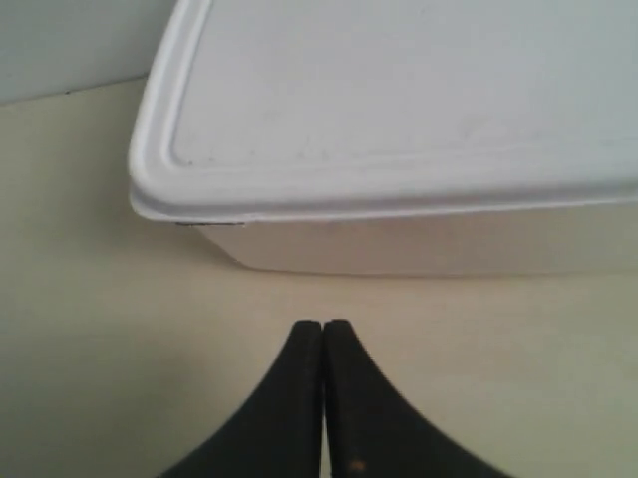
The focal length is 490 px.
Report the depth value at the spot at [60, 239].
250 millimeters.
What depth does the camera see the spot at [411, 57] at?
143 millimeters.
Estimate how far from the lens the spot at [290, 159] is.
140 millimeters.
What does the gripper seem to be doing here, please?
Possibly approaching a white, rimmed object
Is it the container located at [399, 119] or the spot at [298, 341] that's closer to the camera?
The spot at [298, 341].
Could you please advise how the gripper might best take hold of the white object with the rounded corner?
It would be best to approach its overhanging rim slowly and grip that edge gently, keeping the object level.
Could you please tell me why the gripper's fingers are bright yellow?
The gripper's fingers are actually black, not bright yellow.
